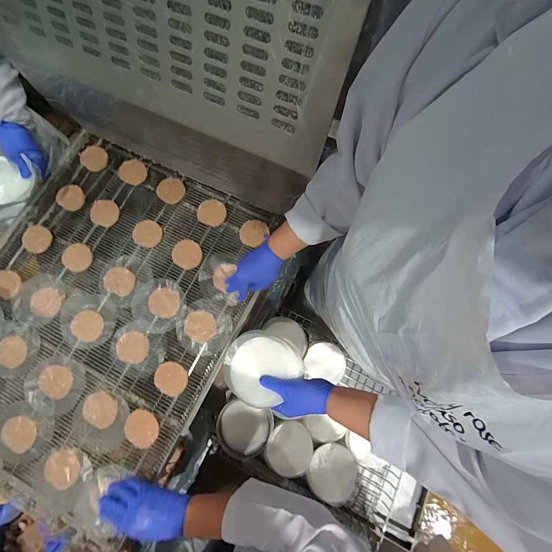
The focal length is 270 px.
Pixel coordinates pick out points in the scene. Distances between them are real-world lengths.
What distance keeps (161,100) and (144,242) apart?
313 mm

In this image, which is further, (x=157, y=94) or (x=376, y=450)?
(x=157, y=94)

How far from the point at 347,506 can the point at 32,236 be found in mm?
1081

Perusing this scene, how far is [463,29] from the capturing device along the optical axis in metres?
0.16

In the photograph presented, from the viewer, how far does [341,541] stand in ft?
1.40

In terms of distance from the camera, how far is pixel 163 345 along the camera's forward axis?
60.0cm

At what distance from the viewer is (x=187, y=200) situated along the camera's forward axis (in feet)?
2.20

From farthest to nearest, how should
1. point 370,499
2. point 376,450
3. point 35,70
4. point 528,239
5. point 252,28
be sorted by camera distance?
point 370,499, point 35,70, point 376,450, point 252,28, point 528,239

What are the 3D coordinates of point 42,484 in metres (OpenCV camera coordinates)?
(-0.479, 0.428, 0.555)

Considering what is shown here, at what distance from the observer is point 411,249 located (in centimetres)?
19.9

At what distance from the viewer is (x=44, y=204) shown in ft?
2.28

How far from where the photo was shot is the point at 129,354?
23.45 inches

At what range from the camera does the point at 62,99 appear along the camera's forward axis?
59.9 centimetres

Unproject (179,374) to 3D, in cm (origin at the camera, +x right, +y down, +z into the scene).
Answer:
(-21.0, 21.4, 58.8)

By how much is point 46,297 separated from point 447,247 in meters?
0.79

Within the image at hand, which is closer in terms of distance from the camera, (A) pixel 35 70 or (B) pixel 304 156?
(B) pixel 304 156

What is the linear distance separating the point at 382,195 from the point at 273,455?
2.585 ft

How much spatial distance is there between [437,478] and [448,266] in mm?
311

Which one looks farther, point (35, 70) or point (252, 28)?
point (35, 70)

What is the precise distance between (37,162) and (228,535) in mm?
884

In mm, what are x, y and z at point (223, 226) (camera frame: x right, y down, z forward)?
(-127, -119, 652)

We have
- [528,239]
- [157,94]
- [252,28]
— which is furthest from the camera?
[157,94]

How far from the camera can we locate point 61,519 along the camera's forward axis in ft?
1.78
